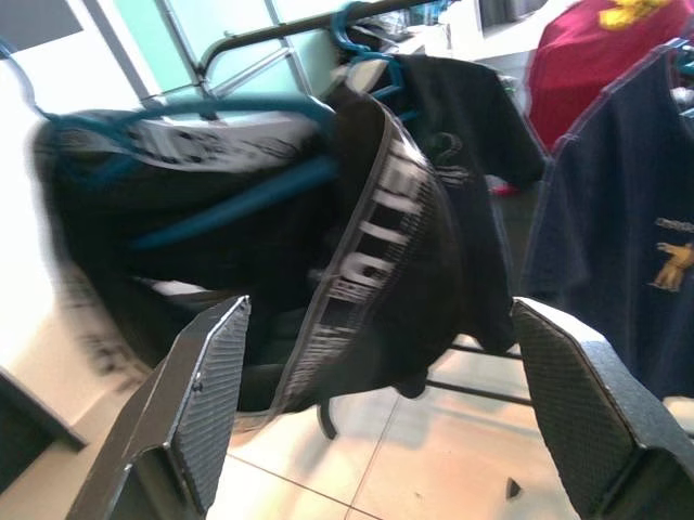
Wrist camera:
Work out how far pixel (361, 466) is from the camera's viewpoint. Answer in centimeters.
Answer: Somewhere near 99.7 centimeters.
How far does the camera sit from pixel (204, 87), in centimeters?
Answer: It's about 69.0 centimeters away.
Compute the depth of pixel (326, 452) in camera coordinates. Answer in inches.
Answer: I'd say 41.6 inches.
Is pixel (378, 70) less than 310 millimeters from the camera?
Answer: no
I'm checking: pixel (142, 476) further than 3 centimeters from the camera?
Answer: yes
